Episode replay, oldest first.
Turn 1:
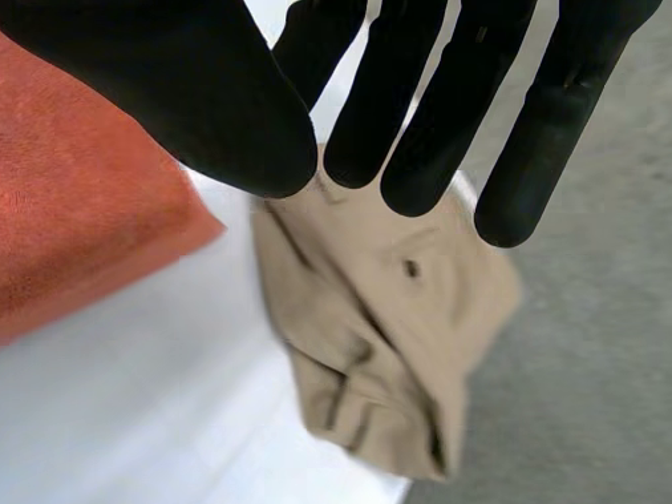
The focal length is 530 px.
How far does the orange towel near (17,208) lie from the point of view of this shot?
The orange towel near (17,208) lies at roughly 0.272 meters from the camera.
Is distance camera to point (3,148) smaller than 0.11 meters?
no
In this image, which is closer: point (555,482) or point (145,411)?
Of point (555,482) and point (145,411), the camera is closer to point (145,411).
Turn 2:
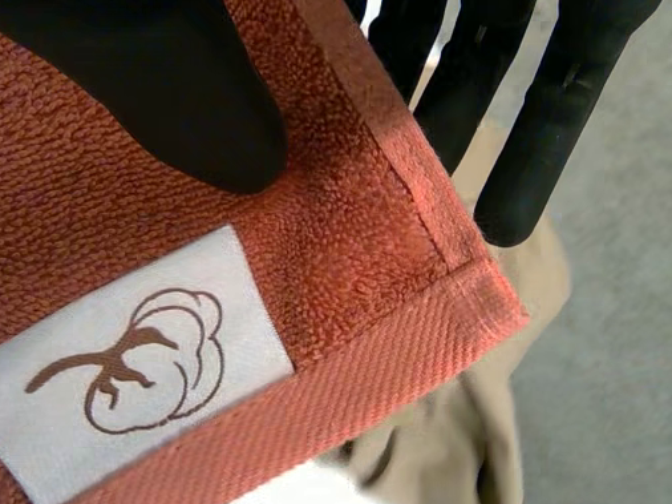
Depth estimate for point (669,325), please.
Relative to the camera, point (669,325) sits at a depth of 0.623 meters.
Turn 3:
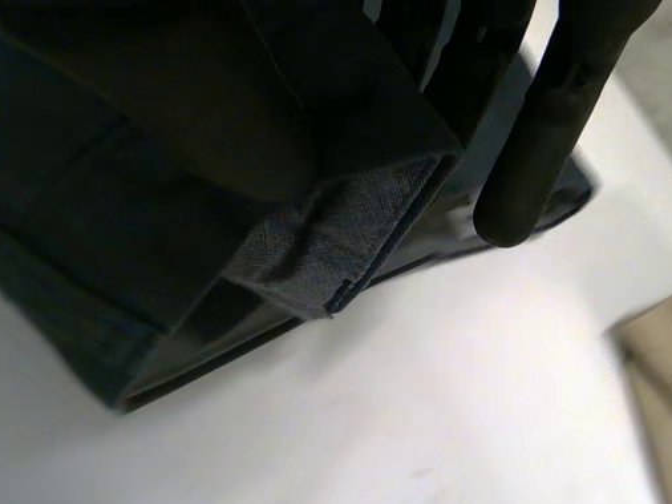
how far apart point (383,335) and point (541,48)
The straight-line distance between point (383,335) and point (541,48) is 0.394 meters.
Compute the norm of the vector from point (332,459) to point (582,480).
The direct distance between point (332,459) and point (582,480) works out to 0.146 meters.
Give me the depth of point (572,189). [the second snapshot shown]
The range from the camera to point (572,189) is 0.603 meters.
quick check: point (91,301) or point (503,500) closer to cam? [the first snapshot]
Of point (503,500) and point (91,301), the one nearer the lens is point (91,301).
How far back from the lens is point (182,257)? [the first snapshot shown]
Point (182,257) has a depth from the camera of 0.334 meters.
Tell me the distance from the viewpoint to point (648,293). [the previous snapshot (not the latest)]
The camera sees point (648,293) at a depth of 0.618 meters.
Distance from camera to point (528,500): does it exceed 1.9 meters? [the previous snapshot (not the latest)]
no
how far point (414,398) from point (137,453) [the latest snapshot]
The vector from point (414,398) to point (137,453) has a length of 0.109 meters.
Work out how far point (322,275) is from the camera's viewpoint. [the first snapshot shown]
The distance from the camera to point (322,275) comes out to 0.353 meters.
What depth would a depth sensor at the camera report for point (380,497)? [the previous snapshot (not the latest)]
Point (380,497) sits 0.261 meters from the camera.
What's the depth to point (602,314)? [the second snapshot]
The scene depth at point (602,314) is 0.654 meters.
